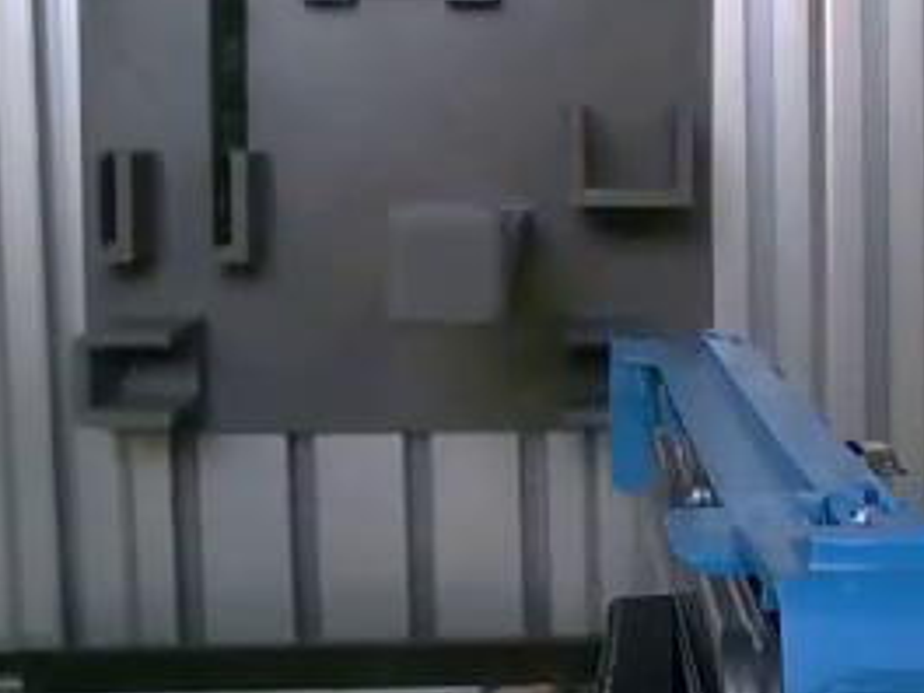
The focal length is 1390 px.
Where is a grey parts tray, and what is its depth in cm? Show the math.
Pixel: (393, 15)
Endpoints: (85, 103), (705, 103)
Apparent span = 705 - 85 = 620 px
Physical span ≈ 20.3 cm
Depth = focal length * physical span / apparent span = 1390 * 20.3 / 620 = 45.5 cm
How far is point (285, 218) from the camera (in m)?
0.457
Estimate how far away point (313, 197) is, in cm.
45.8
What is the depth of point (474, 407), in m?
0.469
